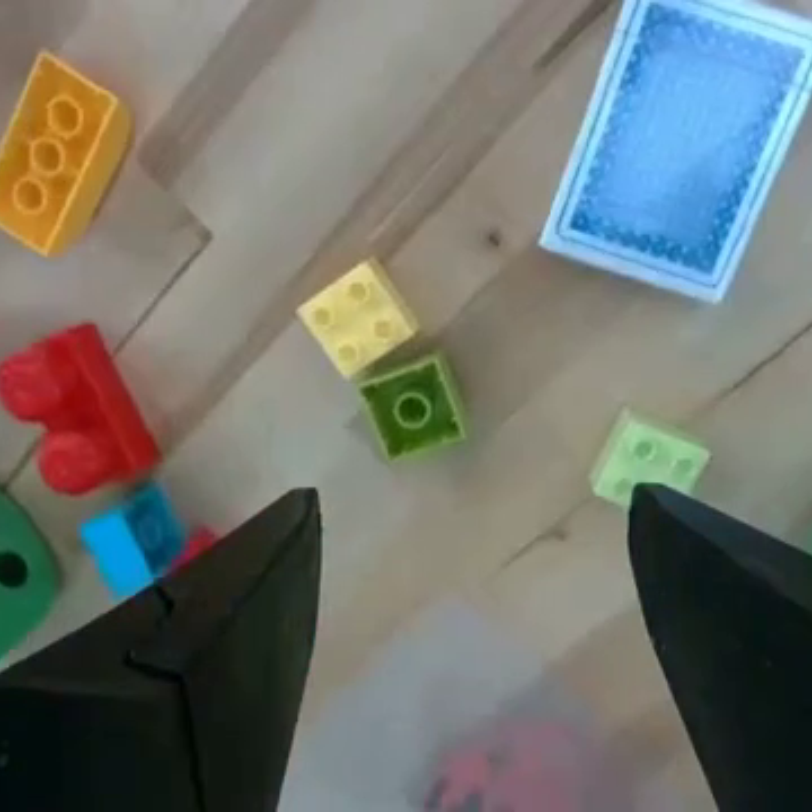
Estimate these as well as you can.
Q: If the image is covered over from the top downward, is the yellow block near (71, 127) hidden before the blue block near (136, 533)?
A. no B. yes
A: B
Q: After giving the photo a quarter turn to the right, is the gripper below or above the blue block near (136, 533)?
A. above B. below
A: B
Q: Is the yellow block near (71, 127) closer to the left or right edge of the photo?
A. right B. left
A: B
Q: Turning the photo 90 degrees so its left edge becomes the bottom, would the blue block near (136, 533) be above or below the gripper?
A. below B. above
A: A
